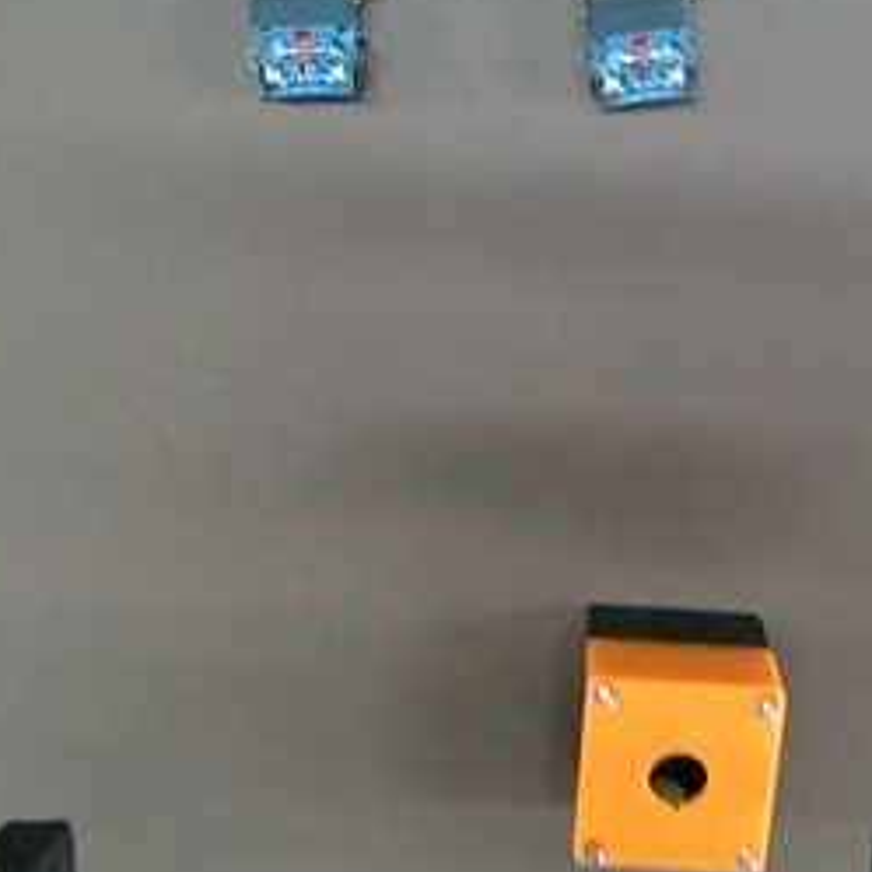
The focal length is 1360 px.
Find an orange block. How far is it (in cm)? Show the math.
Position in the image: (681, 684)
Edges: (674, 868), (691, 613)
Apparent span = √((691 − 674)² + (868 − 613)²) = 256 px
True span ≈ 9.5 cm
Distance from the camera = focal length × true span ÷ apparent span = 1360 × 9.5 ÷ 256 = 50.5 cm
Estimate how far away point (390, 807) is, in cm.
57.1
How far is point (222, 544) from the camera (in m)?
0.538
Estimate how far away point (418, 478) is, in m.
0.530
